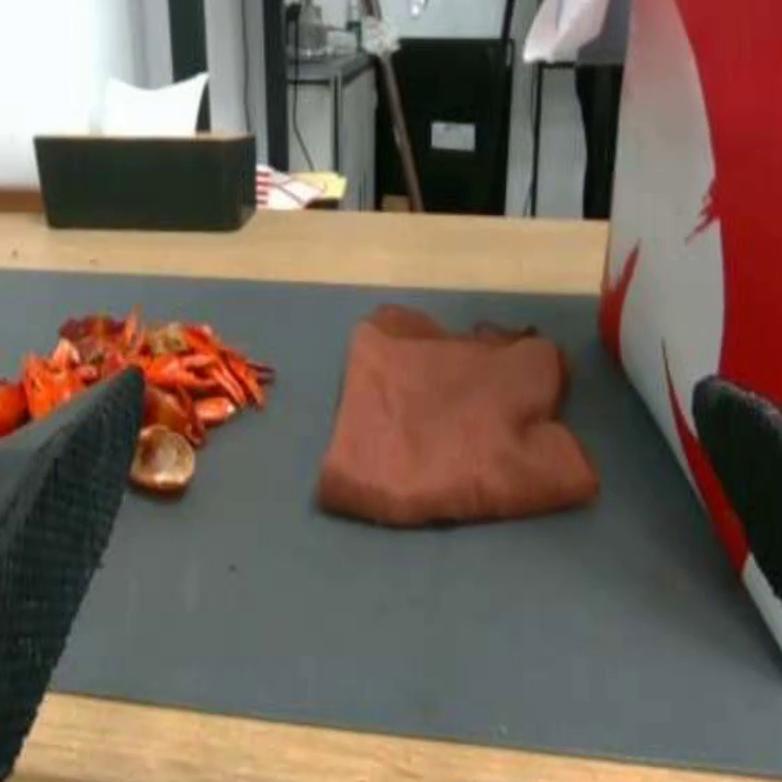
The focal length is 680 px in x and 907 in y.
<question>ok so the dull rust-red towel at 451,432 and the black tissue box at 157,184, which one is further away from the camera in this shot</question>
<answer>The black tissue box</answer>
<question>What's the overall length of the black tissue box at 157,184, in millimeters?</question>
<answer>242 mm</answer>
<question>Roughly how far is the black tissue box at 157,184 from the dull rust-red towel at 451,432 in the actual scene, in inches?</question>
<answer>20.8 in</answer>
